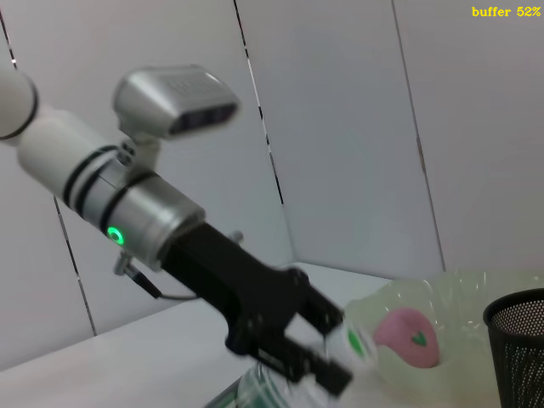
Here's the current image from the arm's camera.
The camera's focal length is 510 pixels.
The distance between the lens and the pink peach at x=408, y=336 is 49 cm.
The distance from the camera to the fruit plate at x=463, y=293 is 59 cm.
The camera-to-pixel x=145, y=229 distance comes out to 37 cm.
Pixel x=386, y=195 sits 77 cm from the camera.
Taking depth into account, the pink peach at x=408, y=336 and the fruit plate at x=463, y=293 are 14 cm apart.
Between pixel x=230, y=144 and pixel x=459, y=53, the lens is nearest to pixel x=459, y=53.
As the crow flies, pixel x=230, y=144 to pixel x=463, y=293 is 56 cm.
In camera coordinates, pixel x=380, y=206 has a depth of 79 cm.
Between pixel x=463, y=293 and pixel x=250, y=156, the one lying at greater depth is pixel x=250, y=156.
